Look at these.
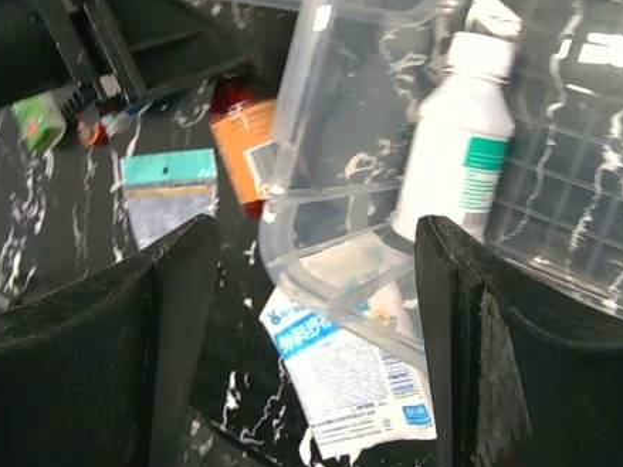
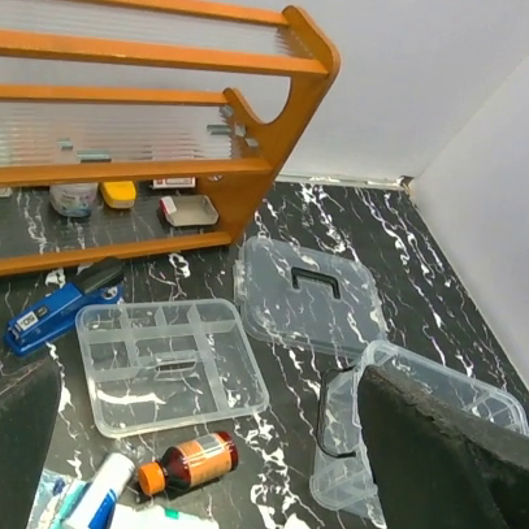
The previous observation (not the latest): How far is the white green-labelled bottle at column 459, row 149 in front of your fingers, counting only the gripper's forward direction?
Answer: ~80 mm.
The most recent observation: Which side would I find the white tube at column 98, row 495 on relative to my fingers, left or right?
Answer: Left.
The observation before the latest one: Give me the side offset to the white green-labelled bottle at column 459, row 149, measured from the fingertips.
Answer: Right: 60 mm.
